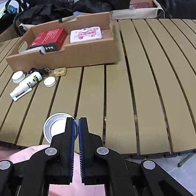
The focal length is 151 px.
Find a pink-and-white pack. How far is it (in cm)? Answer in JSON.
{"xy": [86, 33], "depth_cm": 49.1}
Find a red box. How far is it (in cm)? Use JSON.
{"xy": [49, 37], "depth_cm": 49.7}
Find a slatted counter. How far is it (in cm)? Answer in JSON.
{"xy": [139, 88], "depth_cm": 30.4}
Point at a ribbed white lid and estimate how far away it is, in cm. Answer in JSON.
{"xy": [18, 76], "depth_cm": 41.8}
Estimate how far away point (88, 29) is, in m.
0.51
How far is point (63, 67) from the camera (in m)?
0.41
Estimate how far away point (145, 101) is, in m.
0.28
